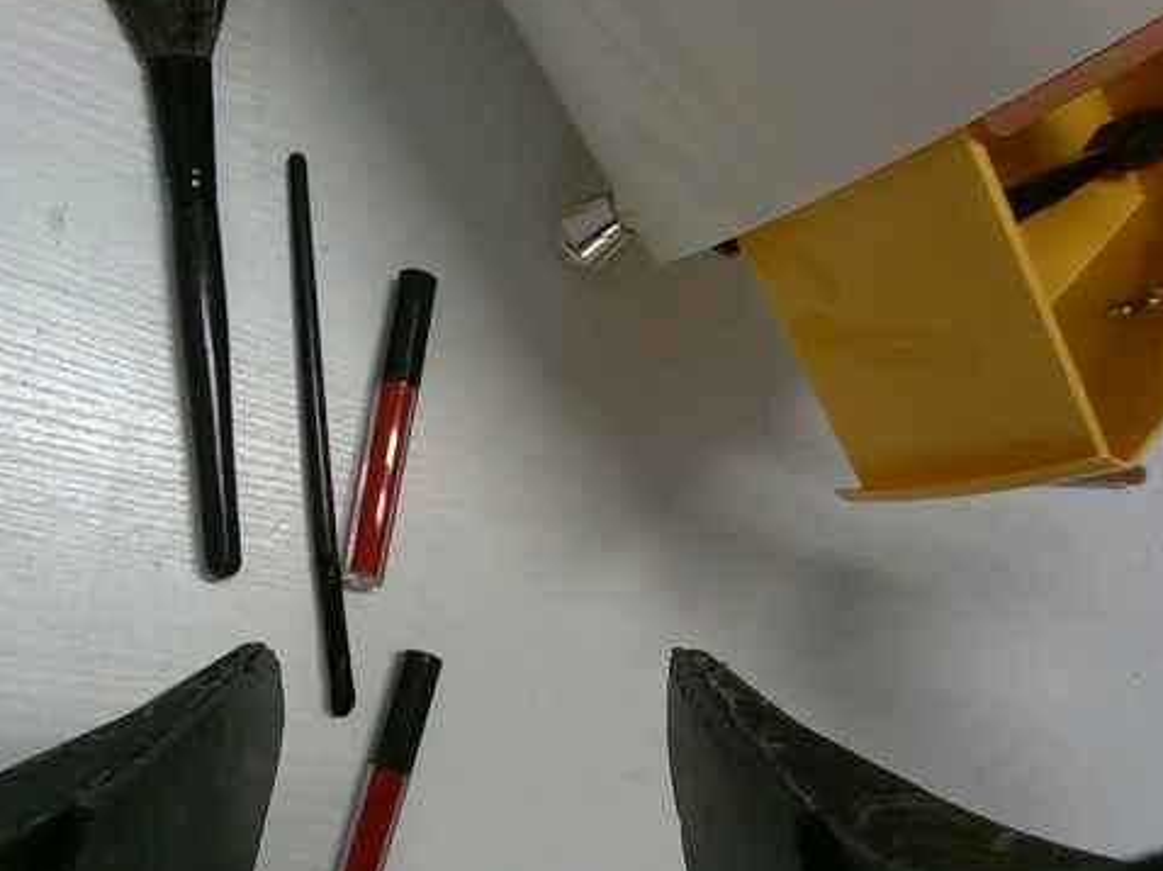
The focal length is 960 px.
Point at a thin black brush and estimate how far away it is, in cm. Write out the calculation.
Pixel: (317, 431)
Endpoints: (290, 157), (340, 716)
Size in pixels = √((340 - 290)² + (716 - 157)²) = 561 px
Actual size ≈ 17.7 cm
Distance = focal length · actual size / size in pixels = 960 · 17.7 / 561 = 30.3 cm
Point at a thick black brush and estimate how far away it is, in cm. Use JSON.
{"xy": [195, 285], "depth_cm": 27.5}
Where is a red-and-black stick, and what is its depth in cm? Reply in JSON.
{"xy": [385, 431], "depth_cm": 30.5}
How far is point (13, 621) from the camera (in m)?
0.258
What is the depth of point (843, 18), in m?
0.195
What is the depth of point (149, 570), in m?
0.276
